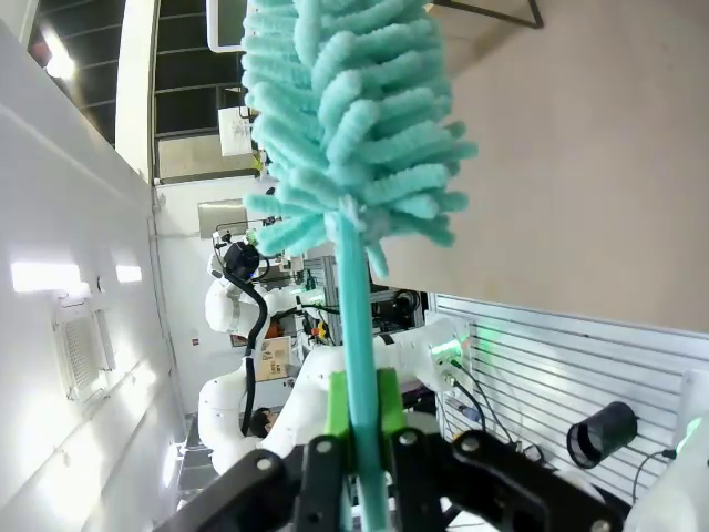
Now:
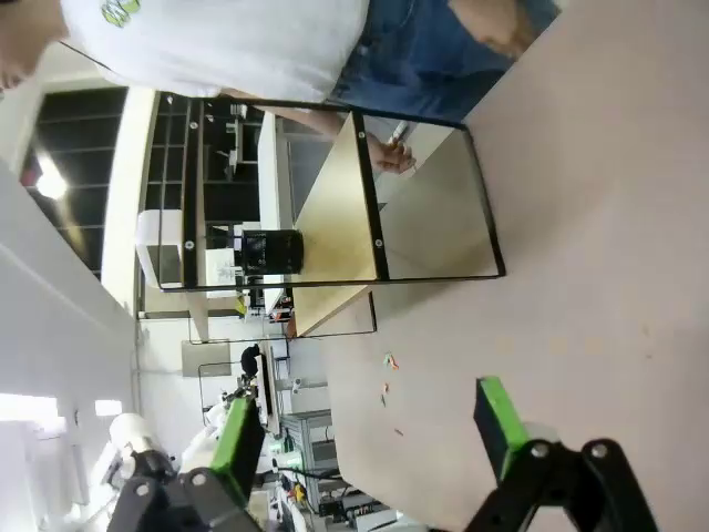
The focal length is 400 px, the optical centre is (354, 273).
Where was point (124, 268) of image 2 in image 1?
[137, 137]
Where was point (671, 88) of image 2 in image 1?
out of view
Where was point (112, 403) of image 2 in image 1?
[132, 269]
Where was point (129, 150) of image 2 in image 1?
[136, 23]
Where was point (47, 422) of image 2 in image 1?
[71, 289]
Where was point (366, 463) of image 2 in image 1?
[401, 253]
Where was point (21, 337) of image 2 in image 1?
[42, 207]
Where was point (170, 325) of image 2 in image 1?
[185, 189]
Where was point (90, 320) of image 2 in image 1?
[108, 188]
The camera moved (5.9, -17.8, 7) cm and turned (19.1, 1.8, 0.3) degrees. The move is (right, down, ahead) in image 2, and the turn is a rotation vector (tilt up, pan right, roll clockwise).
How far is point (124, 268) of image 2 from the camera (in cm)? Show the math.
Match in image 1: (137, 137)
Lens distortion: too large to triangulate
Depth ≈ 566.2 cm
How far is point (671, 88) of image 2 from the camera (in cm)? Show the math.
Match in image 1: out of view, so can't triangulate
Depth ≈ 22.0 cm
